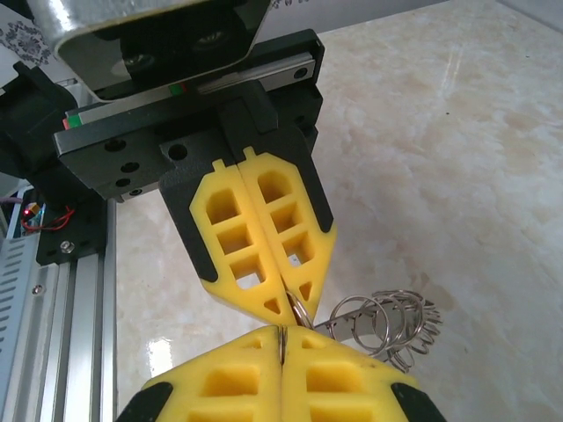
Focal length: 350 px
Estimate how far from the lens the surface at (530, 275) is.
approx. 30.3 centimeters
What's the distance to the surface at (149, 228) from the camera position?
approx. 38.2 centimeters
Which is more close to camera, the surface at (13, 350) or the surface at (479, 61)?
the surface at (13, 350)
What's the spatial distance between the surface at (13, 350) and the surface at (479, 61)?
approx. 68.2 centimeters
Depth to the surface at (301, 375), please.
approx. 6.8 centimeters
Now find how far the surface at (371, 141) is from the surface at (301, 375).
approx. 40.0 centimeters
